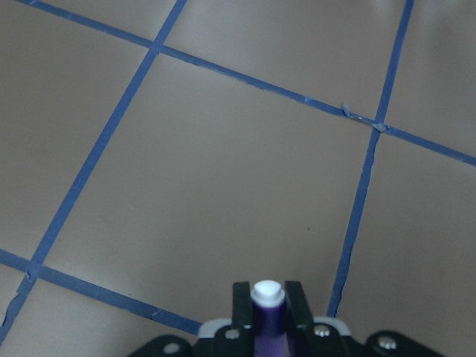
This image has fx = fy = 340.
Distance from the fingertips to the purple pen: 0.021 m.
